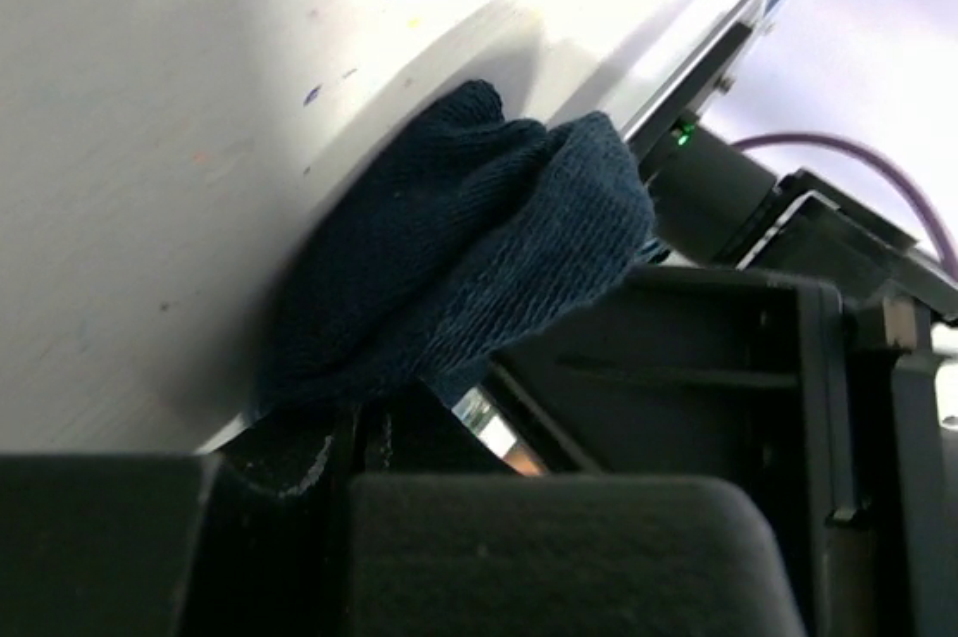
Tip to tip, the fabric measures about seven centimetres.
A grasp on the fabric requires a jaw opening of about three centimetres.
